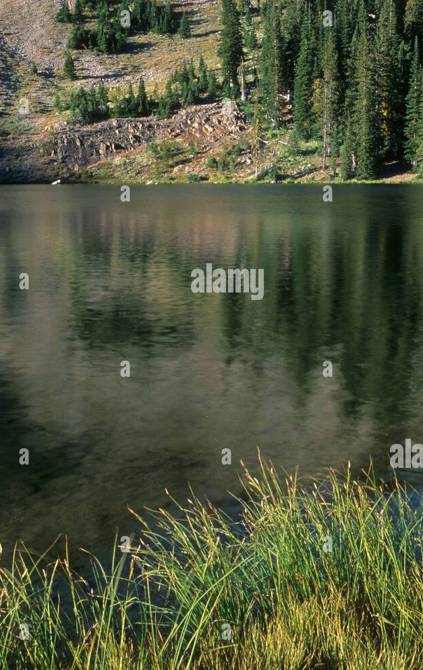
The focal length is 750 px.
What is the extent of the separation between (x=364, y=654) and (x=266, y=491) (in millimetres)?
5775

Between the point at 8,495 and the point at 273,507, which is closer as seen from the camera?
the point at 273,507

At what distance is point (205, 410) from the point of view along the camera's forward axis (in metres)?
14.4

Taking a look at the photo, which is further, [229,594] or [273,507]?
[273,507]

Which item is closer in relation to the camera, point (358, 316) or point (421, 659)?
point (421, 659)

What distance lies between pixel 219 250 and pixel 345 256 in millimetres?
6151

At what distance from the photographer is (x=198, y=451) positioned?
12.4m

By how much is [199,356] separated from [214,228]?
95.6 feet

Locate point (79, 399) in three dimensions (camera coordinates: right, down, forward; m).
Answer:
(-2.68, 1.30, 15.22)

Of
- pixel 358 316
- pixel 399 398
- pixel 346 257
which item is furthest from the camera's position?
pixel 346 257

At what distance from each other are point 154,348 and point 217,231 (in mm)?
26926

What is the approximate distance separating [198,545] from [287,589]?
0.80m

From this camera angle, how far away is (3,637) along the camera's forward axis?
5.23 meters

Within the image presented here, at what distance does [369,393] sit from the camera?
15365 mm

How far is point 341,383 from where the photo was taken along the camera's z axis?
1597 cm

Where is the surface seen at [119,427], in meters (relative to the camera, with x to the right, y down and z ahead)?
(-1.67, 1.67, 13.61)

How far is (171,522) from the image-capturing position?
971 cm

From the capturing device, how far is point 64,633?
561 centimetres

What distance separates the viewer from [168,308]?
934 inches

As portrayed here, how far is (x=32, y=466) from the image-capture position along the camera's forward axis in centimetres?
1181

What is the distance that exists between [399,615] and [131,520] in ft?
15.7

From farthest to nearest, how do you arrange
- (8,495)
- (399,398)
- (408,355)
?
(408,355), (399,398), (8,495)

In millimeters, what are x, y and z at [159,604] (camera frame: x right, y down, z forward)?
(-515, 2674, 7500)
